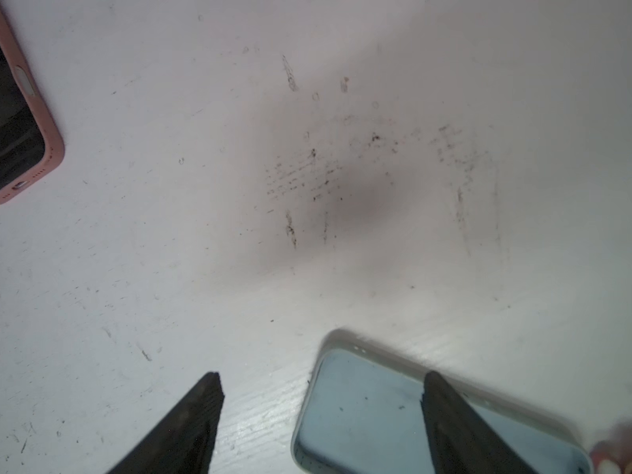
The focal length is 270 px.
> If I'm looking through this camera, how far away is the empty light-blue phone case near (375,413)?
about 15.8 cm
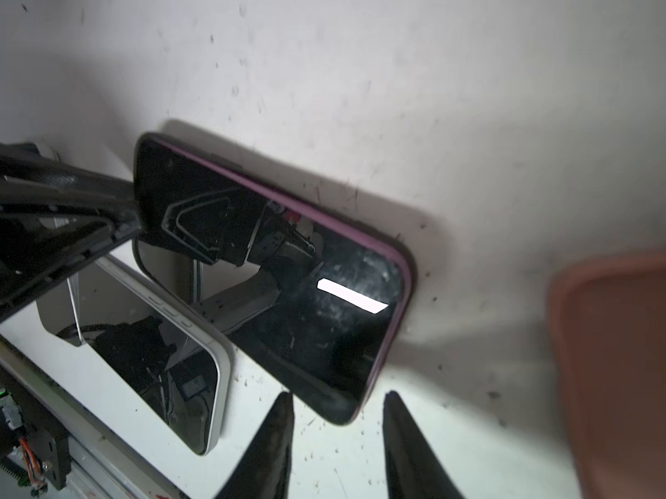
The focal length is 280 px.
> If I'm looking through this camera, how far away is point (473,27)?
about 7.8 cm
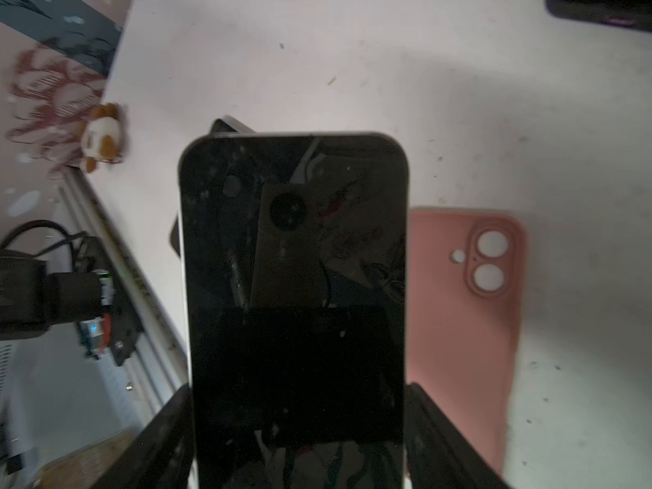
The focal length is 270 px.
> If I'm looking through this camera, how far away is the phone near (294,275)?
about 7.5 cm
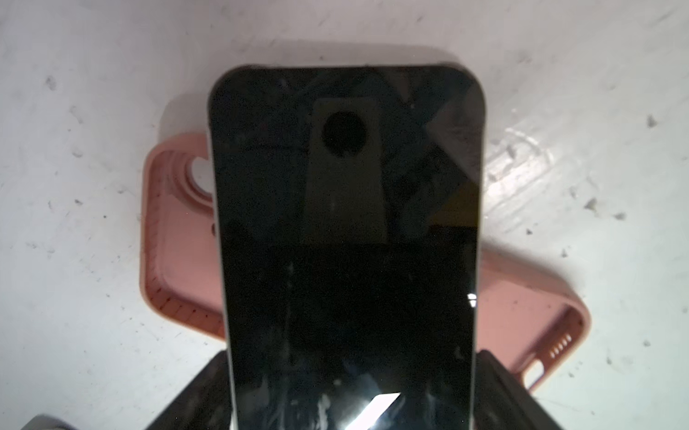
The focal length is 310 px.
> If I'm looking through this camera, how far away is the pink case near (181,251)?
about 12.2 cm
